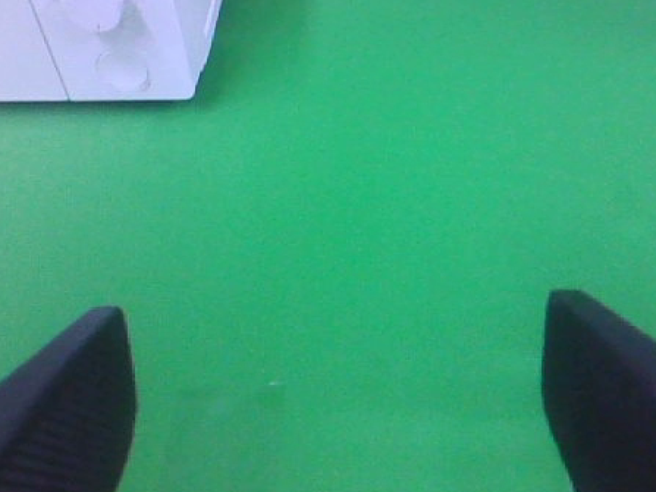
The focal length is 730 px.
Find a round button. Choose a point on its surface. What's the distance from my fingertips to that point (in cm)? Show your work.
Where the fingertips would meet: pixel (325, 347), depth ≈ 12.0 cm
Round button: pixel (122, 68), depth ≈ 50.7 cm
Forward = object depth - fingertip depth = 50.7 - 12.0 = 38.7 cm
Right of the fingertips ≈ -13.9 cm
Down from the fingertips ≈ -9.2 cm
Total distance = √(forward² + right² + down²) = √(38.7² + (-13.9)² + (-9.2)²) = 42.1 cm
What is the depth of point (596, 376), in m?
0.10
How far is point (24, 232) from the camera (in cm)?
45.0
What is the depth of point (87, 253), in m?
0.44
